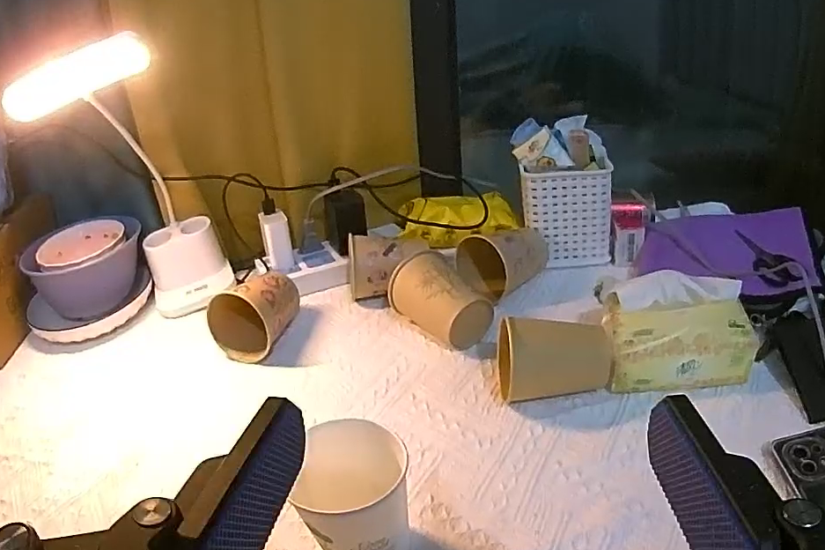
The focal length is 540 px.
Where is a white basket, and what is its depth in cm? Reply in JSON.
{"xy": [569, 205], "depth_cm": 58.3}
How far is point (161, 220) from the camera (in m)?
0.587
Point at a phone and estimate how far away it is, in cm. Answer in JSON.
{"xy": [823, 464], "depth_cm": 30.4}
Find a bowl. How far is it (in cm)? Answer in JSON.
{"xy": [89, 288], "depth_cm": 48.1}
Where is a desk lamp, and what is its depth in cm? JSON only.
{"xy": [187, 261], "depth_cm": 57.3}
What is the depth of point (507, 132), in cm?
72.5
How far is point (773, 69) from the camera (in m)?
0.867
